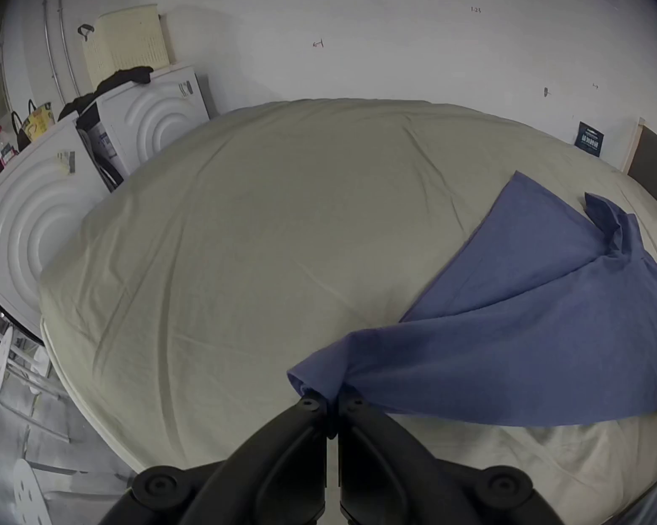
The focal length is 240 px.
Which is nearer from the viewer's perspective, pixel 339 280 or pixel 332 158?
pixel 339 280

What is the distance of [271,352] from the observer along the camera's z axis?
170 millimetres

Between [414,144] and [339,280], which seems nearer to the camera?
[339,280]

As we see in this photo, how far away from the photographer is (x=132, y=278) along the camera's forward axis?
0.819 feet

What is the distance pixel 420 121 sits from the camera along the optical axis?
522 millimetres

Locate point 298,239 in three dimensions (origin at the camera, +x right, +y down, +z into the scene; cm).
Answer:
(-3.2, -2.4, 25.3)

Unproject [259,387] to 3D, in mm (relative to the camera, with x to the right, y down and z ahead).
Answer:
(-50, 89, 152)

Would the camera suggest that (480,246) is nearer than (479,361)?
No

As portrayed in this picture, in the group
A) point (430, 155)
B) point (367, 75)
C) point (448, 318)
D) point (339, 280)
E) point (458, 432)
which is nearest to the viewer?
point (458, 432)

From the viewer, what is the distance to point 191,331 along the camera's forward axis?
7.44 inches

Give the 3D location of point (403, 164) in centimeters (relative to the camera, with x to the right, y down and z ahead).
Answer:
(11.5, -15.5, 34.6)

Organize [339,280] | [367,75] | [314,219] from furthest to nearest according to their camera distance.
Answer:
[367,75], [314,219], [339,280]

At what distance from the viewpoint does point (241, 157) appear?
0.447 m

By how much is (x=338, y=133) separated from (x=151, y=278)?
44.2 cm

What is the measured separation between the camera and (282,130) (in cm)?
54.0

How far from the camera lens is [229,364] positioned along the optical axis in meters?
0.166

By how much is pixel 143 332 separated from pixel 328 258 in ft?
0.681

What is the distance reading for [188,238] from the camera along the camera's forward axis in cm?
28.4

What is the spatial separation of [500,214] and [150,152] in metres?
1.121

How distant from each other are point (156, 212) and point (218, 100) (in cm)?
109.9

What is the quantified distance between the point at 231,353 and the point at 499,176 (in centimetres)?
44.6

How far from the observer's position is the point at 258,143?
0.493 metres

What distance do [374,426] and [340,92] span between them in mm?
1161
